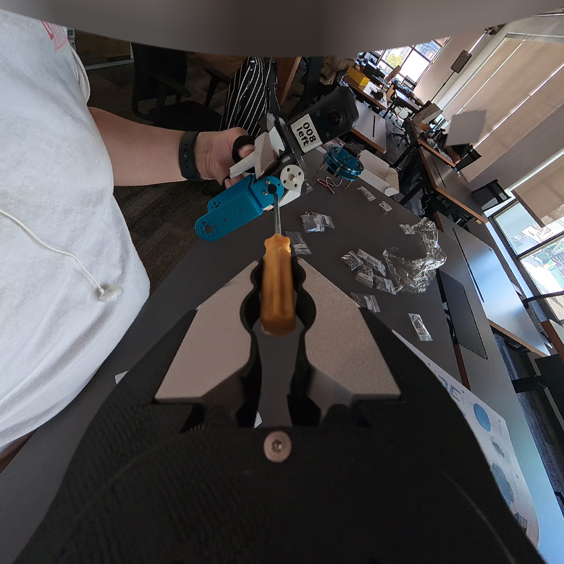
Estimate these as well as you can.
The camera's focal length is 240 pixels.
Question: is the spot at (438, 214) nearer to camera compared to the spot at (515, 229)
(Y/N)
Answer: Y

Question: How much depth separates the spot at (44, 54) from the spot at (359, 193), in cm? Roughly is fine.
Answer: 60 cm

Question: Find the distance between the spot at (27, 422) and the spot at (438, 214). Answer in cm. Roughly is fine.
Answer: 277 cm

Question: Say whether the spot at (27, 422) sits closer to the lens than the spot at (432, 397) does. (Y/N)
Answer: N

Question: Work out how far the spot at (486, 242) is from the camera's viewpoint. Answer in cm. Roughly is fine.
Answer: 397 cm

